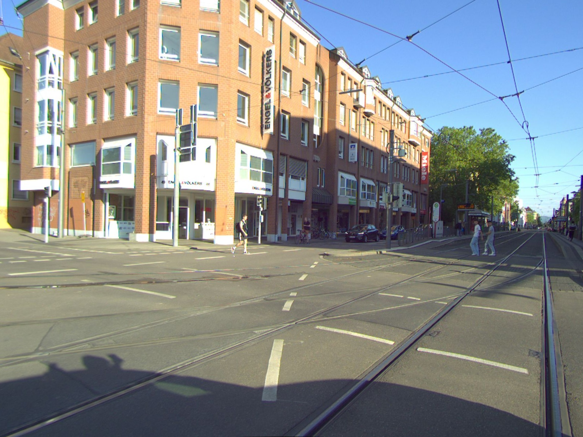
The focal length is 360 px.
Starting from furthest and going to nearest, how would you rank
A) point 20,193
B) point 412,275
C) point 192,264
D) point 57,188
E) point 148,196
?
point 20,193, point 57,188, point 148,196, point 192,264, point 412,275

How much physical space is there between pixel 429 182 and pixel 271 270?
7079cm

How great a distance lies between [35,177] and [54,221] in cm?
333

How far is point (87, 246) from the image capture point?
17.6m

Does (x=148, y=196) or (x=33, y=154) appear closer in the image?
(x=148, y=196)

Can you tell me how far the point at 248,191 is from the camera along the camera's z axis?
26.1 metres

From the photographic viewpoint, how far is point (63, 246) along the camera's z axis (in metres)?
17.1

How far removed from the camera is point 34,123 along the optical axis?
26726mm

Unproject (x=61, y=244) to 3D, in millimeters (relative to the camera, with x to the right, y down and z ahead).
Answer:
(-11913, 1270, 18248)

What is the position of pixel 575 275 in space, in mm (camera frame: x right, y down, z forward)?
(8080, 1556, 10390)

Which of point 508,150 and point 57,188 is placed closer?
point 57,188

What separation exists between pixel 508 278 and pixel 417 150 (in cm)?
5321

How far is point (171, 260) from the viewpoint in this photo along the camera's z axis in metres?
11.8

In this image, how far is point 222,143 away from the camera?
2292 centimetres

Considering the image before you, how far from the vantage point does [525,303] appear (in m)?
6.77

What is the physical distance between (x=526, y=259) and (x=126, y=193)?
27107mm

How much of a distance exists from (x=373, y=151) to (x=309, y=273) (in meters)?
36.6

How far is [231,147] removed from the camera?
23.4m

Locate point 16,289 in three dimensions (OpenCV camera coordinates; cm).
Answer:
(-521, 130, 666)

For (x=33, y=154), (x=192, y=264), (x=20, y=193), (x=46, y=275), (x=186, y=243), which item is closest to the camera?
(x=46, y=275)

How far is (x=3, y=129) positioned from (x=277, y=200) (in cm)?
2656

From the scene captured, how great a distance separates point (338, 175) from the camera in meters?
36.0

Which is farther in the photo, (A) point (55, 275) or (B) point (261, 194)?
(B) point (261, 194)
